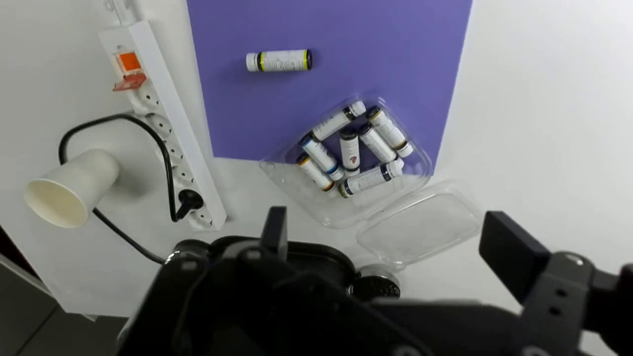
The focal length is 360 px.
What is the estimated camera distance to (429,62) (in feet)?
1.430

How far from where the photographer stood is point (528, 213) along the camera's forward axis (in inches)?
21.41

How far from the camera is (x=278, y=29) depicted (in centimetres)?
43.6

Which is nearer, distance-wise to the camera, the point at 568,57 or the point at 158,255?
the point at 568,57

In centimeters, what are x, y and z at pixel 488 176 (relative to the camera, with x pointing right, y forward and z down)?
(24.2, 51.7, -0.4)

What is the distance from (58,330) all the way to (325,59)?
159.3cm

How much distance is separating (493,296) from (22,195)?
0.874 metres

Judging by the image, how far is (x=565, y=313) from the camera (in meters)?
0.084

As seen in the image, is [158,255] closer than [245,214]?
No

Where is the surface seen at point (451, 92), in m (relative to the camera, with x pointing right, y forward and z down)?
(0.166, 0.453, -0.109)

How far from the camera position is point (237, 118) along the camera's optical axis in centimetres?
51.3

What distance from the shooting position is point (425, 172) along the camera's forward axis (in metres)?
0.523

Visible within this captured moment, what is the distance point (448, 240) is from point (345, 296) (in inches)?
21.62

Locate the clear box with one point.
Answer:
[328, 211]

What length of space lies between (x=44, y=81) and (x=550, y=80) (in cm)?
67.2

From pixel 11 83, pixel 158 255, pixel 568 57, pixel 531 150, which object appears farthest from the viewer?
pixel 158 255

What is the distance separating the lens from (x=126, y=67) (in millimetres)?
452

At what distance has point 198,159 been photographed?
0.547m
